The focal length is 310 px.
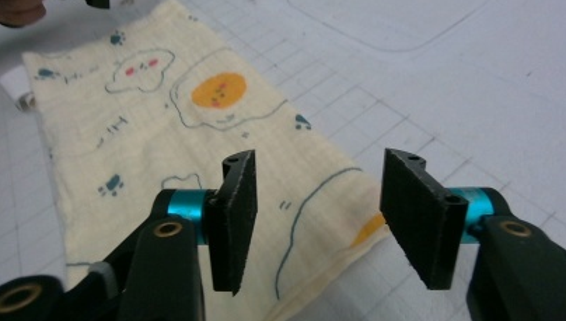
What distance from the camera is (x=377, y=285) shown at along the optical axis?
0.122 metres

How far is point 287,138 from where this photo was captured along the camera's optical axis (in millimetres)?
176

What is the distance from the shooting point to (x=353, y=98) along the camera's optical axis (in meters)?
0.184

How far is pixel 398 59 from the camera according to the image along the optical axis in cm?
19.7

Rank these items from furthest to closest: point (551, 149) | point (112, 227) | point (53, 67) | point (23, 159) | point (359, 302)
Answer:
point (53, 67)
point (23, 159)
point (112, 227)
point (551, 149)
point (359, 302)

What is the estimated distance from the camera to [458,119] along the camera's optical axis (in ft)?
0.527

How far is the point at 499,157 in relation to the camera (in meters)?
0.144

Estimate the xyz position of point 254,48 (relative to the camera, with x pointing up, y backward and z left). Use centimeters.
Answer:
(8.6, -23.6, 2.2)

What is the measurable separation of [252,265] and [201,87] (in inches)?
5.39

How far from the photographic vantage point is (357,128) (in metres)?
0.170

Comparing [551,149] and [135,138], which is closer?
[551,149]

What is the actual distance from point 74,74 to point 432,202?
1.000 feet

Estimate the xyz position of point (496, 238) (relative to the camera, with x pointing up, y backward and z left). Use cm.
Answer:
(-1.6, -6.0, -4.3)

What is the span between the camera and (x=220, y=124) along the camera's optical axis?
0.636 ft

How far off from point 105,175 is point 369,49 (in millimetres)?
190

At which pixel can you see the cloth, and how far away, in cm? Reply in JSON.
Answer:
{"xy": [202, 135], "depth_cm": 19.2}

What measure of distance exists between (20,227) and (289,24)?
0.228 meters
